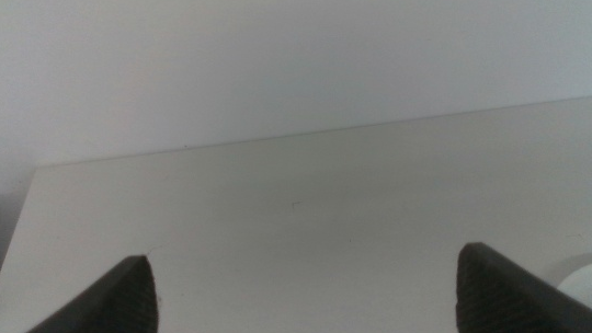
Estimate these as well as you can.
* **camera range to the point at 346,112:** 25in
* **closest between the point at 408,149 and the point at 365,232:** the point at 365,232
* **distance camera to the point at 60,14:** 20in
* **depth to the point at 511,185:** 23in
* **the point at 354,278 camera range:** 19in
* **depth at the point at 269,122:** 24in
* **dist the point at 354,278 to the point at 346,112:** 9in
